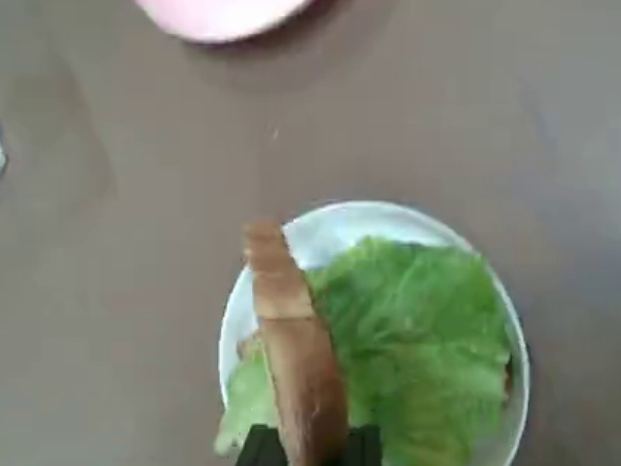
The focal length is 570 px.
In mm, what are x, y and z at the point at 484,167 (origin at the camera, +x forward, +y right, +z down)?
(300, 92, -35)

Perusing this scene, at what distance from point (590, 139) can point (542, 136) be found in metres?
0.023

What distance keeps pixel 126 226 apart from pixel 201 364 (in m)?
0.120

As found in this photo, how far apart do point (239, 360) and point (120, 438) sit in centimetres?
14.7

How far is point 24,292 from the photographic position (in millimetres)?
485

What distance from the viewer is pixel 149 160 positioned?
42.3cm

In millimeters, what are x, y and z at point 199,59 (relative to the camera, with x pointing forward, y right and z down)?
(405, -75, -118)

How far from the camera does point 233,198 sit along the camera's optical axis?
38.2 cm

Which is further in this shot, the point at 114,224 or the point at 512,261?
the point at 114,224

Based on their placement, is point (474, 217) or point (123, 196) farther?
point (123, 196)

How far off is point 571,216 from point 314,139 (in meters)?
0.156

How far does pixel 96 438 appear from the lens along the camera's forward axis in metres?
0.433

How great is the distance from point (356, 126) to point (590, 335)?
17.4 centimetres

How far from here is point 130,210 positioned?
43.0 cm

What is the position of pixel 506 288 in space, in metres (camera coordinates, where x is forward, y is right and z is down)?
(0.289, 0.102, 0.029)

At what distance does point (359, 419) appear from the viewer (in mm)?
265

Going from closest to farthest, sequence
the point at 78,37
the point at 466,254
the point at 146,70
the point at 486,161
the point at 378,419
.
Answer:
the point at 378,419
the point at 466,254
the point at 486,161
the point at 146,70
the point at 78,37

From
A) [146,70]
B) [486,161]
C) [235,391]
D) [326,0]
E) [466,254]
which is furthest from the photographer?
[146,70]

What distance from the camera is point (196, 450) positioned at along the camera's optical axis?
1.260 feet

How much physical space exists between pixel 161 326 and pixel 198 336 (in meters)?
0.034

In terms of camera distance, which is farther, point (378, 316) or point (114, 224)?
point (114, 224)

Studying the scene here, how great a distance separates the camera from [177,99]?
0.413 metres

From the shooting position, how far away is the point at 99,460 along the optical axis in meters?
0.430
